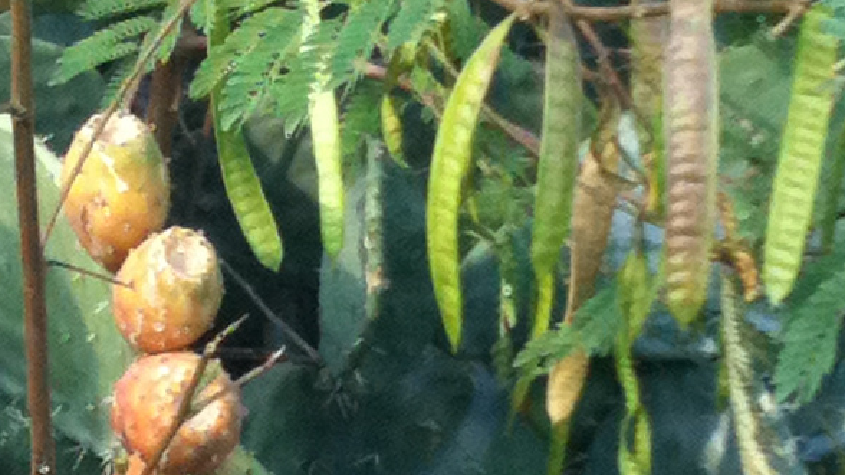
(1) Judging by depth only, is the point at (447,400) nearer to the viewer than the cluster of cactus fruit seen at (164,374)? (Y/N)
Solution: N
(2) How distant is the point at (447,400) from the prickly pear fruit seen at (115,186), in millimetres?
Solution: 273 millimetres
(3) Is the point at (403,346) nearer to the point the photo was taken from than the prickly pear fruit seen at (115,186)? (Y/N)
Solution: N
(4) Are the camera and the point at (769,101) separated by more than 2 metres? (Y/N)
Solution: N
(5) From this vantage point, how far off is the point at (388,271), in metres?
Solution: 1.318 metres
